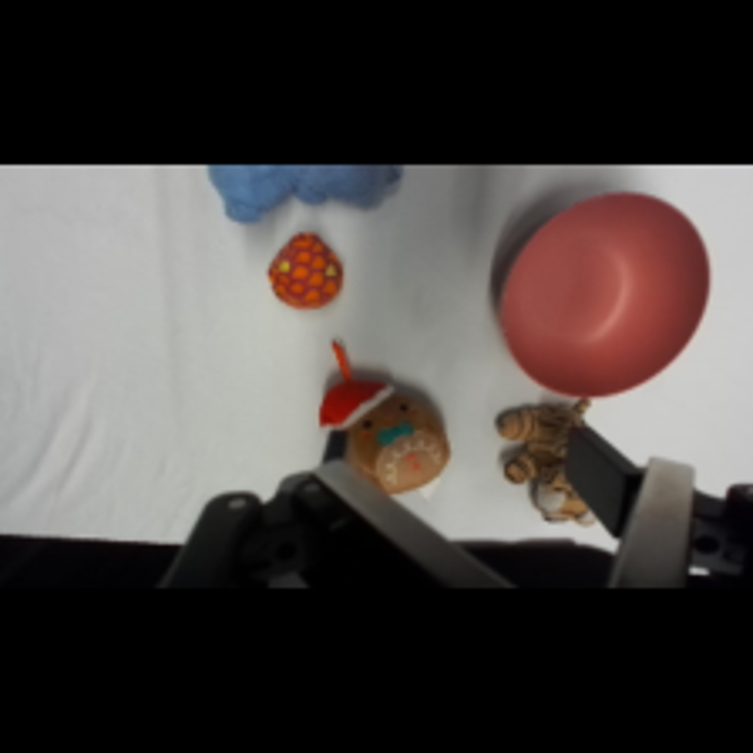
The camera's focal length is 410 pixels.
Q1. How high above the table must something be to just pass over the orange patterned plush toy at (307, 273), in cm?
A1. 5.3 cm.

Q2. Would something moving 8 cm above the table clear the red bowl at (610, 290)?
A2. Yes.

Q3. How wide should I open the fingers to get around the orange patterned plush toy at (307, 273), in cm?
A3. 5.6 cm.

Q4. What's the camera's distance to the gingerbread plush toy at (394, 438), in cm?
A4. 37.4 cm.

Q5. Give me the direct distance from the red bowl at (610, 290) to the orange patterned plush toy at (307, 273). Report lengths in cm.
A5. 28.7 cm.

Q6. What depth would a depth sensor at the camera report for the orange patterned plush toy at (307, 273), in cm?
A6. 34.9 cm.

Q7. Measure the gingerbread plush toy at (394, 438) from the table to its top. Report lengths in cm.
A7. 8.3 cm.

